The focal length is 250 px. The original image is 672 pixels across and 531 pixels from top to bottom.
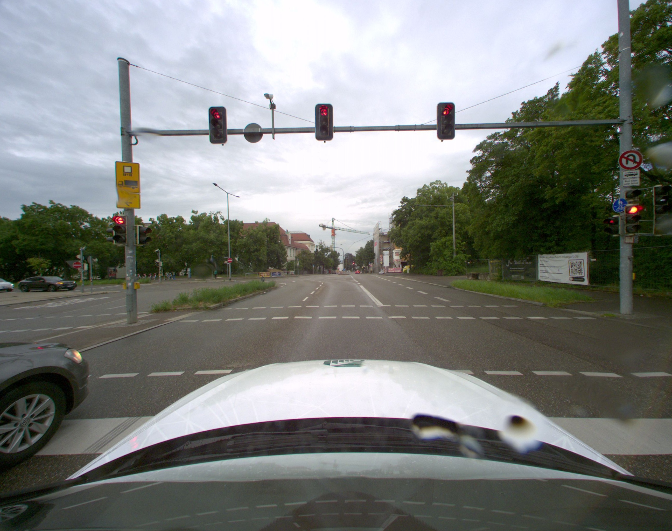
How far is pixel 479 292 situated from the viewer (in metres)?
14.2

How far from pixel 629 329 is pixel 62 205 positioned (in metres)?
65.2

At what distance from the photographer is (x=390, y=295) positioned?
43.0 ft

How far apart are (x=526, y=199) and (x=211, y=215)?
52.7m

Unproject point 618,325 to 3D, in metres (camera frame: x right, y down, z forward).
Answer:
(7.09, 1.53, 6.42)

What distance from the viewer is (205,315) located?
341 inches

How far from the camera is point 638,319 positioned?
691cm

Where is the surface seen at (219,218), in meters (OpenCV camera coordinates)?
(-25.39, -9.40, 52.69)

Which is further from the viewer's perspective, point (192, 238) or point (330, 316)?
point (192, 238)

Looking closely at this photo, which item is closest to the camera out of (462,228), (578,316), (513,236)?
(578,316)

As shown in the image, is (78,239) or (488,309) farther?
(78,239)

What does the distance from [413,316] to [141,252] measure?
198 ft

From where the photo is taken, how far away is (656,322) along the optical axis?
643cm

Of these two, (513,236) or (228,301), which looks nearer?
(228,301)

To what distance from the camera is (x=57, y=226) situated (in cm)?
4032

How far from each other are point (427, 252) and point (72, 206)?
6322cm

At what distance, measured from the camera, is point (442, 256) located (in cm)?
3472

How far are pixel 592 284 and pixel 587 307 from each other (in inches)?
256

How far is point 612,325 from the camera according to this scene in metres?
6.35

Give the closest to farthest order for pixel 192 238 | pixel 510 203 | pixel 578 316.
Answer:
pixel 578 316 → pixel 510 203 → pixel 192 238

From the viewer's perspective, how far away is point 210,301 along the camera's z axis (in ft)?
35.6

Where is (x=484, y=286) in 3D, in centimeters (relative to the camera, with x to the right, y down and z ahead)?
(843, 128, 1476)

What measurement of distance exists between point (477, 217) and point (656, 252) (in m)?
9.59
